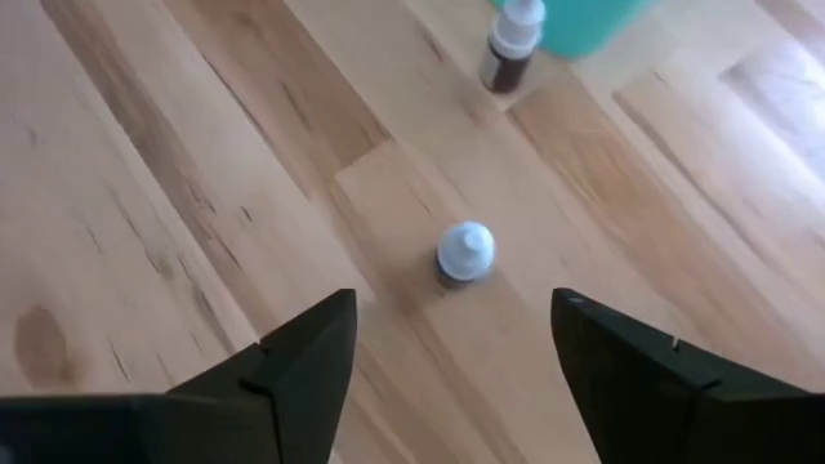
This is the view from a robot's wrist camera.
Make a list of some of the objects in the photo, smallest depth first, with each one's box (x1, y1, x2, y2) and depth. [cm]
- small white-capped bottle: [436, 222, 495, 287], 12.3 cm
- small white-capped bottle: [480, 0, 547, 93], 14.8 cm

